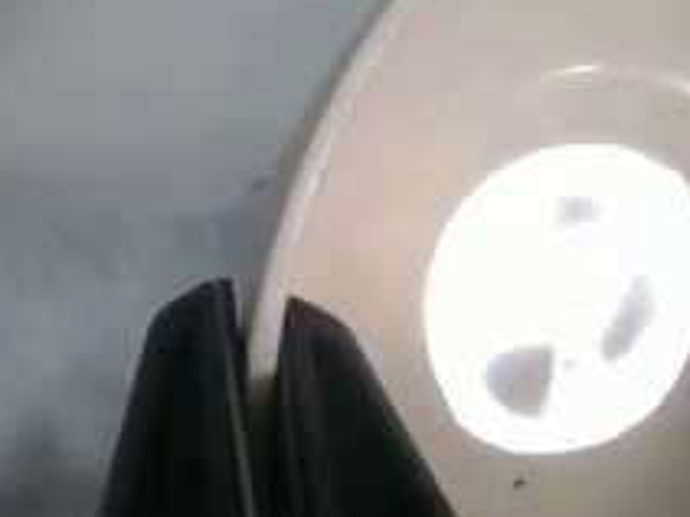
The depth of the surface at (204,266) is 0.813m.
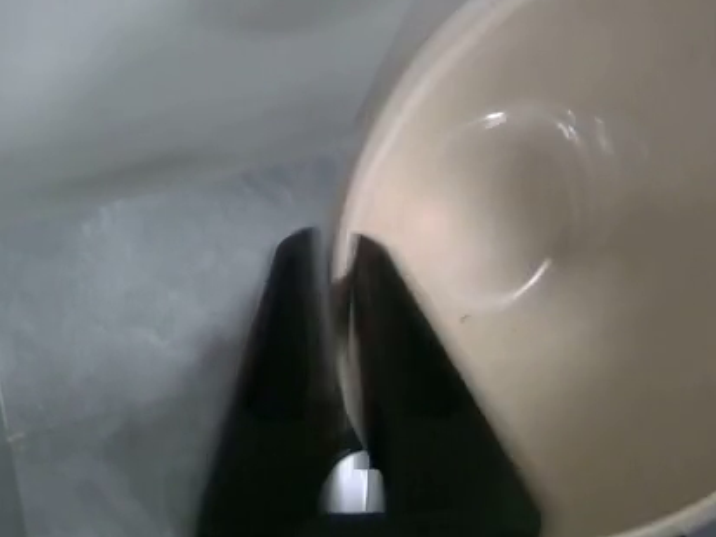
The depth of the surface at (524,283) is 0.202m.
